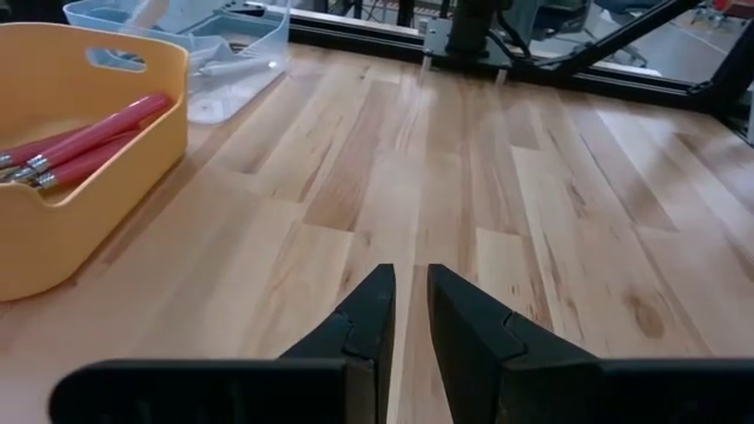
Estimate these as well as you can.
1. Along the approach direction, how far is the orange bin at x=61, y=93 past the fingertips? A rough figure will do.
0.23 meters or so.
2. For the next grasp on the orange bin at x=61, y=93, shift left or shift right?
Left, I think.
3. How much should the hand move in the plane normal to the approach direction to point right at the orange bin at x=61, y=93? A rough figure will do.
It's 0.27 meters left and 0.04 meters up.
